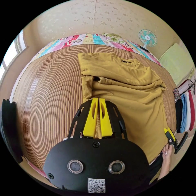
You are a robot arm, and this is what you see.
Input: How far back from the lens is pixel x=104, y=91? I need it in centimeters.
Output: 15.6 cm
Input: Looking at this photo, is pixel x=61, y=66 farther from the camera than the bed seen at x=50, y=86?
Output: Yes
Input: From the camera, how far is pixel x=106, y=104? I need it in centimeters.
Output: 10.5 cm
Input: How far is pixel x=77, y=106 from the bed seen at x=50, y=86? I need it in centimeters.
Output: 13.4 cm
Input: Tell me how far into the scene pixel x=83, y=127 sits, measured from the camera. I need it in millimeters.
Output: 66 mm
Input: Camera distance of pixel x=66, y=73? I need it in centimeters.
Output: 18.5 cm
